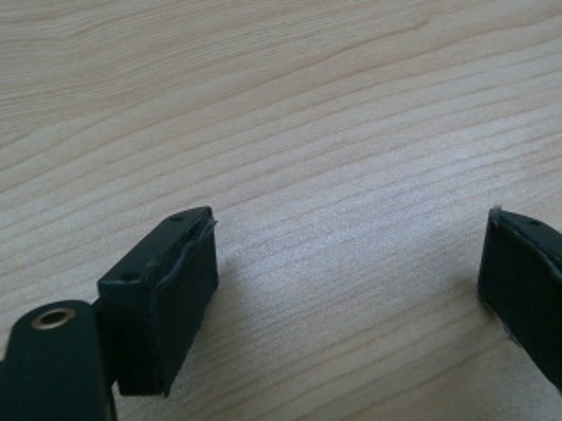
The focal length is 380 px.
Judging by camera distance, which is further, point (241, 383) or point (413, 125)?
point (413, 125)

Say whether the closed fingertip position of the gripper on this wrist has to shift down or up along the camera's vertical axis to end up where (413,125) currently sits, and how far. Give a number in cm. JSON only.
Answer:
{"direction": "up", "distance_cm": 3.9}

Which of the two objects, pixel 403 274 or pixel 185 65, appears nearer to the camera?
pixel 403 274

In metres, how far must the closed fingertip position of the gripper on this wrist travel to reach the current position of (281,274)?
0.022

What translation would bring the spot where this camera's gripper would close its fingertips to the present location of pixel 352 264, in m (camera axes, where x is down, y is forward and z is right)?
(0.009, 0.002, 0.003)

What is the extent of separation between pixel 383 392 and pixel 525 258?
0.051 m

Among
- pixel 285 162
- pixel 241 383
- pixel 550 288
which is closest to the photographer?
pixel 550 288

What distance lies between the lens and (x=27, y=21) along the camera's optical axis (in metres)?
0.170

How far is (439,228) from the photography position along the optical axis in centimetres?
11.8

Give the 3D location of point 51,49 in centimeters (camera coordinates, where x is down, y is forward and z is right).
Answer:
(-6.5, 16.2, -9.2)

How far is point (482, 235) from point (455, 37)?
0.295 ft

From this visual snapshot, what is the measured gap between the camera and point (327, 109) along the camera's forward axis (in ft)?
0.461

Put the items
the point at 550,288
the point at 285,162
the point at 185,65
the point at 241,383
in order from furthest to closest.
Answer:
1. the point at 185,65
2. the point at 285,162
3. the point at 241,383
4. the point at 550,288

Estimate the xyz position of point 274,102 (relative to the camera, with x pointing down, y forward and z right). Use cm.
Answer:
(-4.0, 14.3, -0.2)

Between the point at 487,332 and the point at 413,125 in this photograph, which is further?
the point at 413,125

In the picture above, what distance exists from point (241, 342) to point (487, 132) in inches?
4.37

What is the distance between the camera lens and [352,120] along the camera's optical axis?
13.8cm

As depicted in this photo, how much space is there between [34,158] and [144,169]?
0.039 m

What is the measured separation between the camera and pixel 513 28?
0.509 ft

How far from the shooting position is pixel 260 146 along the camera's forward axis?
0.135m

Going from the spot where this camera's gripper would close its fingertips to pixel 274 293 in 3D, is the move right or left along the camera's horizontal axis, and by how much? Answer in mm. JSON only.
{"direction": "left", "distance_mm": 21}

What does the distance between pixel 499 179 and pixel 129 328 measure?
120 millimetres

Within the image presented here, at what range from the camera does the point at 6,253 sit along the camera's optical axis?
12.2 cm

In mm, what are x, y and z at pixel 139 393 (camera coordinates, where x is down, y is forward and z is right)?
(33, 70, -25)

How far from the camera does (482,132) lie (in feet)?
0.436

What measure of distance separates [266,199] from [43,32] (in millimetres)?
125

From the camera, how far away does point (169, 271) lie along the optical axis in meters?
0.073
